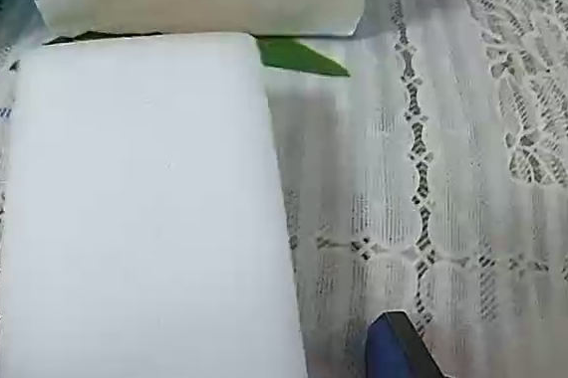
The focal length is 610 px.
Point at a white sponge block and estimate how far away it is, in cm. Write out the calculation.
Position in the image: (146, 270)
Endpoints: (1, 257), (287, 239)
Span in pixels = √((287 - 1)² + (257 - 239)²) = 287 px
Real span ≈ 5.0 cm
Depth = focal length × real span / span in pixels = 610 × 5.0 / 287 = 10.6 cm
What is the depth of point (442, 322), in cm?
12.1
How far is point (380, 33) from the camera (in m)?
0.168
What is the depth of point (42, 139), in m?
0.112
